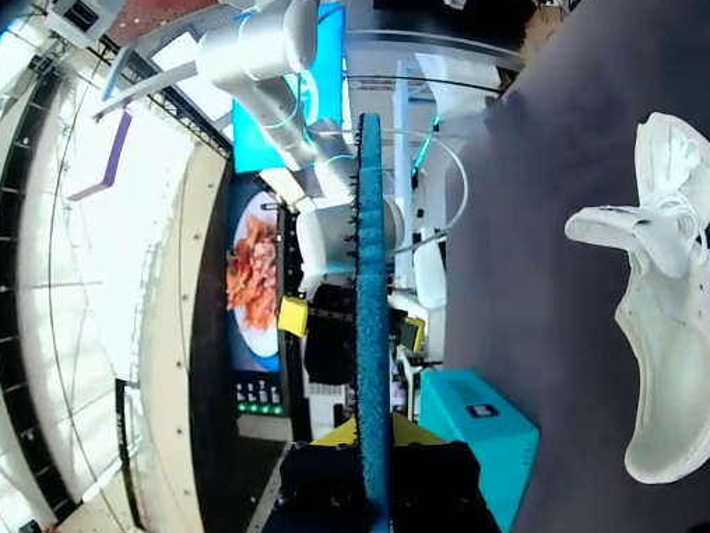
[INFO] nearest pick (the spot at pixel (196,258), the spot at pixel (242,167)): The spot at pixel (242,167).
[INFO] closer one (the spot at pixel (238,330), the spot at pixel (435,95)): The spot at pixel (435,95).
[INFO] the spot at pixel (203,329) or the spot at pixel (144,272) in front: The spot at pixel (144,272).
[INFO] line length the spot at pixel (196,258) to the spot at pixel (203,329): 1.46m.
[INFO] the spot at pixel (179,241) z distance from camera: 5.15m.
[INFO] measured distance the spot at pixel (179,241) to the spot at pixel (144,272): 0.98m.
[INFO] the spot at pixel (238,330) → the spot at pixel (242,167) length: 5.70m.
